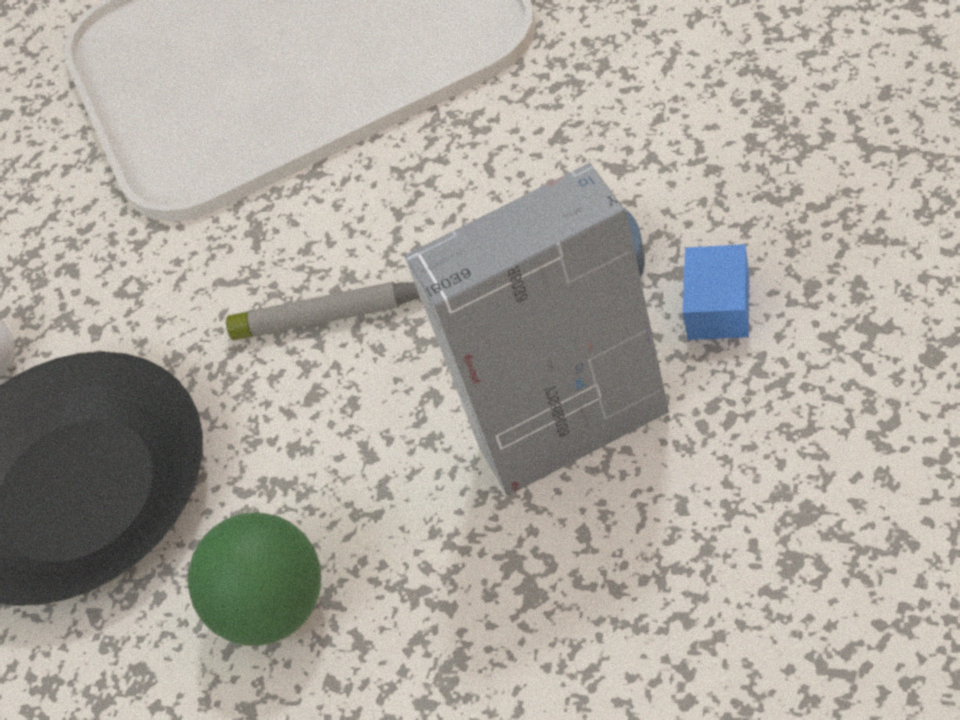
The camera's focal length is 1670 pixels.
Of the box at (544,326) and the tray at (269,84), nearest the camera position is the box.
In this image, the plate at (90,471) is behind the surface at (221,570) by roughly 129 millimetres.
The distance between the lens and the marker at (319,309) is 961 millimetres.
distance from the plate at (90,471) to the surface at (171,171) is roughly 224 millimetres
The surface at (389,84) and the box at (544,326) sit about 338 millimetres from each other.
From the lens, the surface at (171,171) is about 1068 millimetres away.
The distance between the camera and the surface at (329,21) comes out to 1120 millimetres.
